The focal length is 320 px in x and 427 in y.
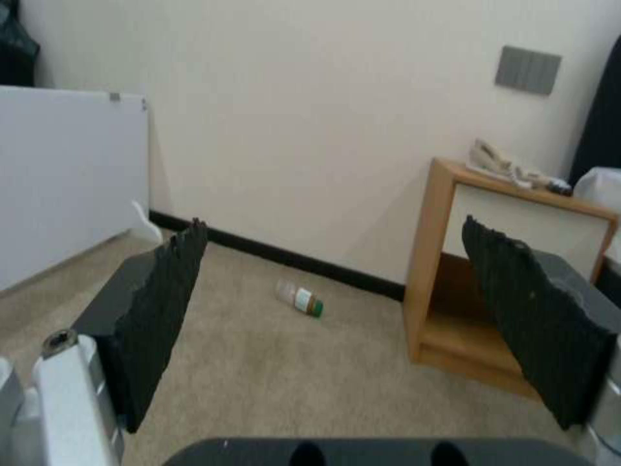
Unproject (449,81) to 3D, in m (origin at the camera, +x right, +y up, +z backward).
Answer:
(0.453, 0.370, -1.026)

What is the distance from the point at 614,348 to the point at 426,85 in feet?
3.563

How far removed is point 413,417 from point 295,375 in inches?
11.94

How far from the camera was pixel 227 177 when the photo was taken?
4.122ft

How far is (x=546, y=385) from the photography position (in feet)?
0.299

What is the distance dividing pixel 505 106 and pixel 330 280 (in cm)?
75.6

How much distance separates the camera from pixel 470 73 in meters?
1.010

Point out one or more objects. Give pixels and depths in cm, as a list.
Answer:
- small bottle (300,299): 104.4 cm

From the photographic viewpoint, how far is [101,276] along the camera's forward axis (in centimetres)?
98.5

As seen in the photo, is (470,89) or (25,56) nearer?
(470,89)

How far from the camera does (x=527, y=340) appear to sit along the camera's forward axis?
0.097 m

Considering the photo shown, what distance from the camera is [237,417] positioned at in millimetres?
679

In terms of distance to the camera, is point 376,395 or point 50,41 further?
point 50,41

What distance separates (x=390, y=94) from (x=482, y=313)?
0.638 meters

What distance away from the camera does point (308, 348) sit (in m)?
0.910

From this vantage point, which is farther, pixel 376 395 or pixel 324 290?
pixel 324 290

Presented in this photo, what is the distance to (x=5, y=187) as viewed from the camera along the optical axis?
0.789 m

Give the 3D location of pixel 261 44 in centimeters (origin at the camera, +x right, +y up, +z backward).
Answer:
(-17.7, 49.6, -110.5)
